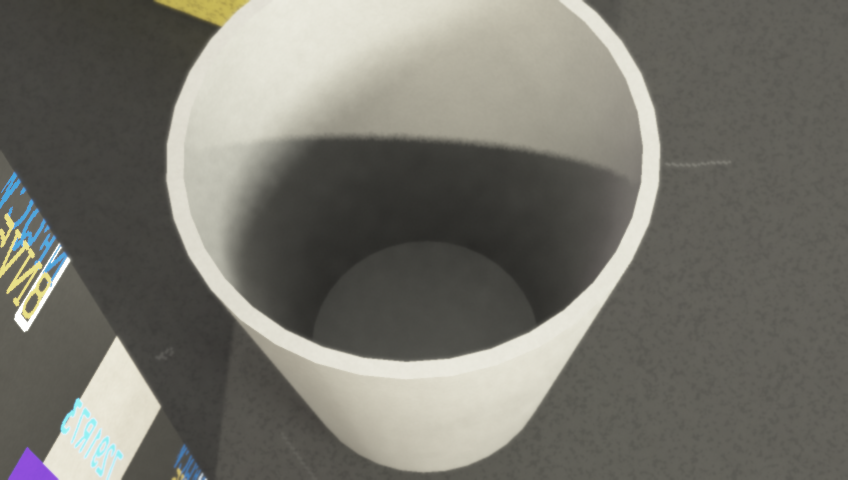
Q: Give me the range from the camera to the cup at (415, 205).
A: 33.4 centimeters.
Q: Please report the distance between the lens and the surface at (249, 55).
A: 26.4 centimeters.
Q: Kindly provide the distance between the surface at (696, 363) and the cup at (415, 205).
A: 7.8 centimeters.
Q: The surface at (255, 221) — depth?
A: 29.0 centimeters.
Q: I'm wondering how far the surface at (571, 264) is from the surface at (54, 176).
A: 14.4 centimeters.
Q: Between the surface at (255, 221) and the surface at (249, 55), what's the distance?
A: 4.1 centimeters.
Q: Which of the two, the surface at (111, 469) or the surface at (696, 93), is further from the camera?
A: The surface at (696, 93).
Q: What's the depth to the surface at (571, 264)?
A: 30.1 centimeters.
